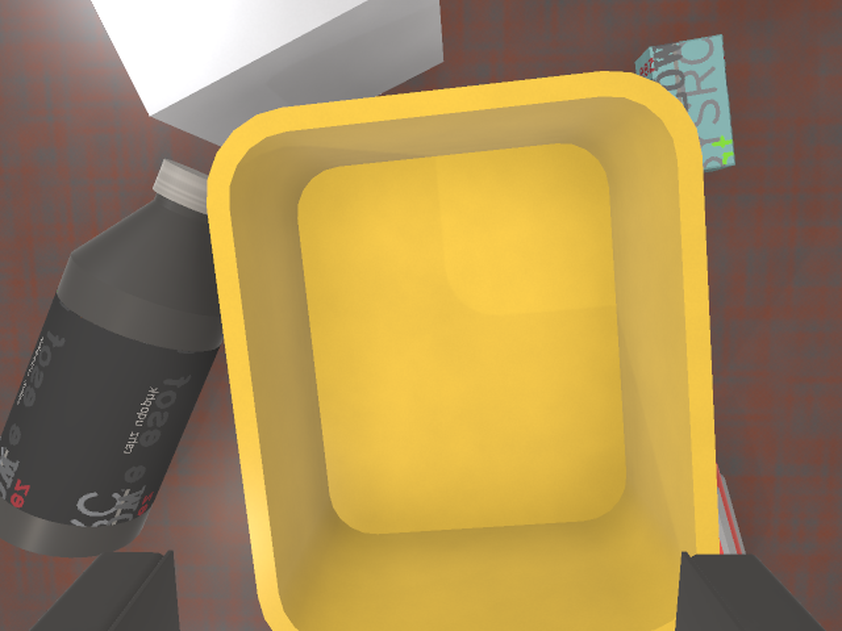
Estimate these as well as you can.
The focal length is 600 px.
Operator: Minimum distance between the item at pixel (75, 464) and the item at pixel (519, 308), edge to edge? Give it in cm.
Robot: 1.3 cm.
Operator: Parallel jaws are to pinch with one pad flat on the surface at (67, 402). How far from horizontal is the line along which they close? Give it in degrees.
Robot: 89°.
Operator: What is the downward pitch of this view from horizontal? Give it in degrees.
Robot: 83°.
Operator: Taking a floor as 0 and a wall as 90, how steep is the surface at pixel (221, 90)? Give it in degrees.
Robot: 90°.
